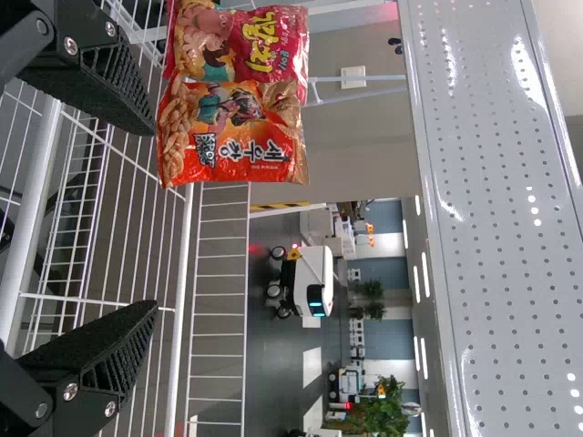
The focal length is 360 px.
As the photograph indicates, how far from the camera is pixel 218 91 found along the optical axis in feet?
1.64

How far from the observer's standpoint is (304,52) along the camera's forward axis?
1.851 ft

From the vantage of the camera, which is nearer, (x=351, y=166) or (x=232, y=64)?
(x=232, y=64)

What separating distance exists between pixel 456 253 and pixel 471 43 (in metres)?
0.32

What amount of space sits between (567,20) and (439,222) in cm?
179.1

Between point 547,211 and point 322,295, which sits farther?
point 322,295

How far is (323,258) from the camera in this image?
12.619 feet

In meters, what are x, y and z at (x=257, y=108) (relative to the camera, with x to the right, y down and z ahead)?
(-0.053, -0.149, 0.494)

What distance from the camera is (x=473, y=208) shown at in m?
0.46

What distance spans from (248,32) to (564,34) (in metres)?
1.75

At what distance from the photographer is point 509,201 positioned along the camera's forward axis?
0.45 meters

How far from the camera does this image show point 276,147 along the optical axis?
50.0 centimetres

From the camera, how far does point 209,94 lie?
49.5 centimetres

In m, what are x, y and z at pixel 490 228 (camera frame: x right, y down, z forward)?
(0.244, 0.015, 0.447)

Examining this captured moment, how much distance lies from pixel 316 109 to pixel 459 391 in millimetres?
1560

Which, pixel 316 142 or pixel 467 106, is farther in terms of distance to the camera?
pixel 316 142

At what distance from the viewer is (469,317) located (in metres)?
0.42
